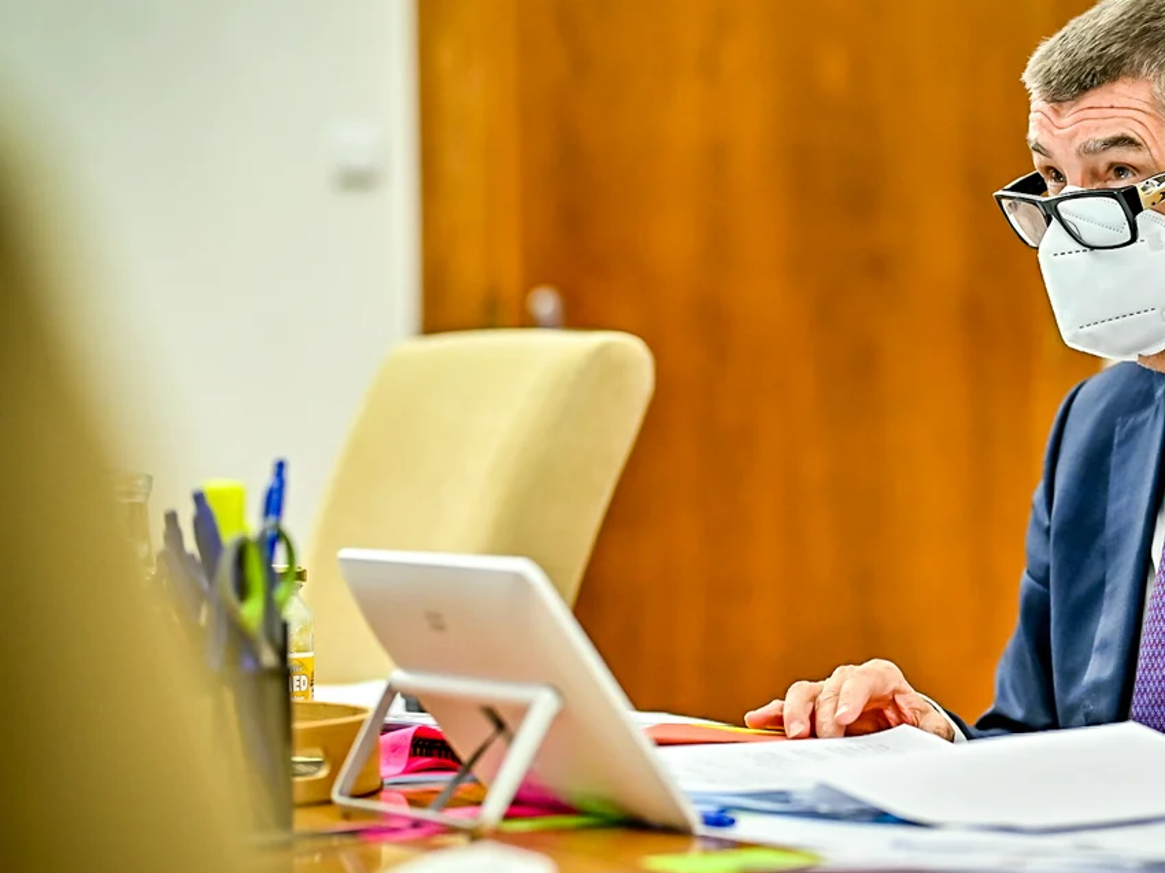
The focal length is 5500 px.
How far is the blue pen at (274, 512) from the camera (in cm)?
314.9
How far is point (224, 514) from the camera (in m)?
3.163
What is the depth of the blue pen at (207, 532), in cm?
314.5
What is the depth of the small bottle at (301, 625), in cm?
337.3
